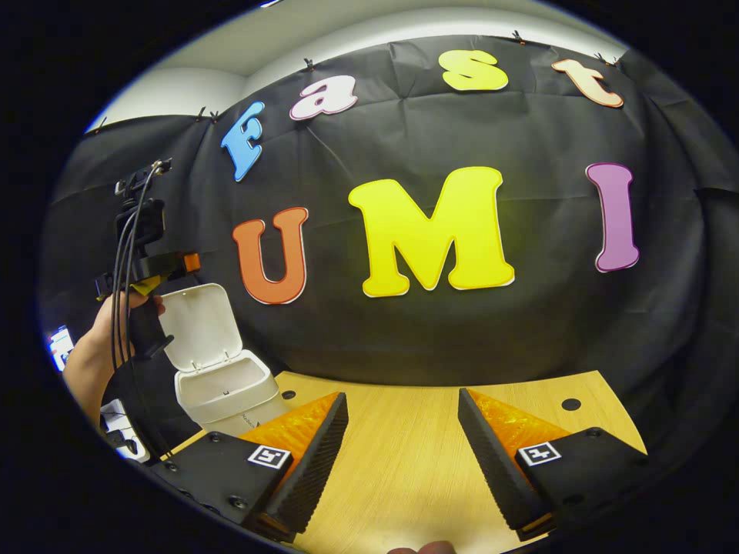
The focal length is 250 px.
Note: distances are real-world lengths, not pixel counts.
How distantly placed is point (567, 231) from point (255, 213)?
869 millimetres

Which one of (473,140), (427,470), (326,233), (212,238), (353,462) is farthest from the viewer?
(212,238)

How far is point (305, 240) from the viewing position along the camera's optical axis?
0.67m

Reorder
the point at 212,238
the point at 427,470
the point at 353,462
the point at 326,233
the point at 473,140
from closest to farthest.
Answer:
the point at 427,470, the point at 353,462, the point at 473,140, the point at 326,233, the point at 212,238

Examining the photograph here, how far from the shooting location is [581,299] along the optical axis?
1.454 feet

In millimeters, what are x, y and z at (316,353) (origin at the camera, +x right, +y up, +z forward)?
(-173, -271, 740)

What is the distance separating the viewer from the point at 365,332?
2.171 ft

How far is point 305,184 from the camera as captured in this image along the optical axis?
0.65 m

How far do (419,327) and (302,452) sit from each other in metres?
0.56

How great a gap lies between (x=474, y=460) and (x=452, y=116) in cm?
93.1

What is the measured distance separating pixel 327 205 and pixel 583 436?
681 millimetres

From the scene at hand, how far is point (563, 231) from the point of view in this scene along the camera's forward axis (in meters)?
0.43

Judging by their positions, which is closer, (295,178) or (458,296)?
(458,296)

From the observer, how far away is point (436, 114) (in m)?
0.50

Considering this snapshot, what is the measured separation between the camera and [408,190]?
0.55 m

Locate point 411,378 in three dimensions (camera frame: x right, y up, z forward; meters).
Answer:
(0.117, -0.342, 0.675)

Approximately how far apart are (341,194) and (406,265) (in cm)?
27.1

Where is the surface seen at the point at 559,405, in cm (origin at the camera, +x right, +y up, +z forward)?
(48.5, -38.8, 42.4)

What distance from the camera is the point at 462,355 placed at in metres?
0.60

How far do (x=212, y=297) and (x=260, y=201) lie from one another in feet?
1.25

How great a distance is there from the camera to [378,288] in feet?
2.02

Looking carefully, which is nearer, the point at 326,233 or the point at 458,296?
the point at 458,296
